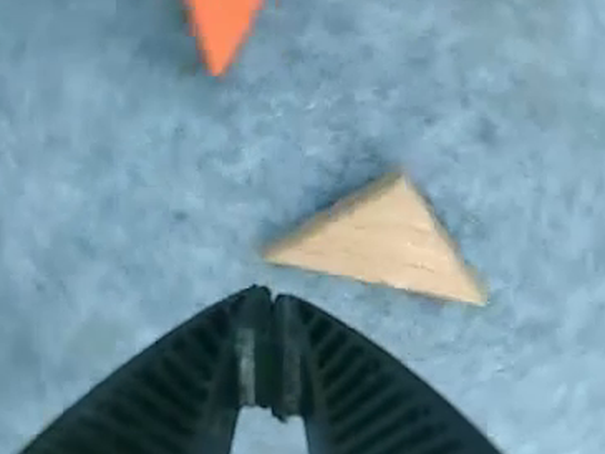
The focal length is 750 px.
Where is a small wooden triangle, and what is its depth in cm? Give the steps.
Pixel: (380, 236)
Opposite edges: (373, 282), (395, 174)
Size in the image = sqrt((395 - 373)^2 + (282 - 174)^2) = 110 px
Physical size ≈ 2.4 cm
Distance from the camera = focal length * physical size / size in the image = 750 * 2.4 / 110 = 16.4 cm
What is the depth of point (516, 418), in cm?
17.8
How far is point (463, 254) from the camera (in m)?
0.164
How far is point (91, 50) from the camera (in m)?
0.148
